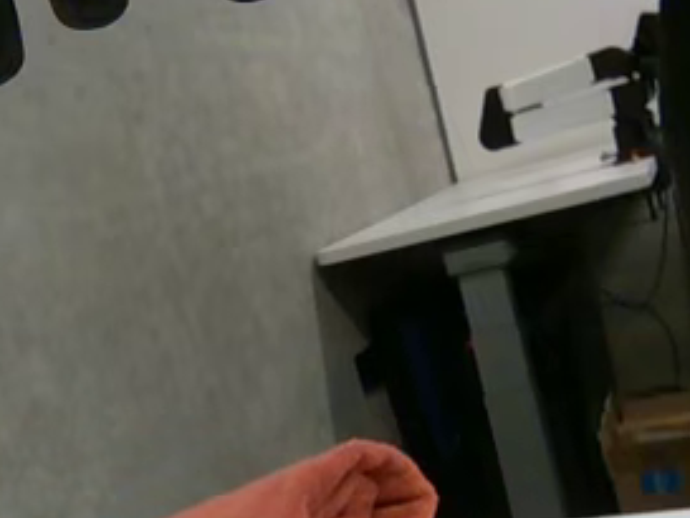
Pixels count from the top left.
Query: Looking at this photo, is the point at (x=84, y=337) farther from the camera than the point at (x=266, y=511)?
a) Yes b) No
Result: a)
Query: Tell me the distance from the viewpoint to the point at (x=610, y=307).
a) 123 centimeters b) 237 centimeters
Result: b)
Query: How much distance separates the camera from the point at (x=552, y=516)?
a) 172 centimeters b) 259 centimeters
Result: a)
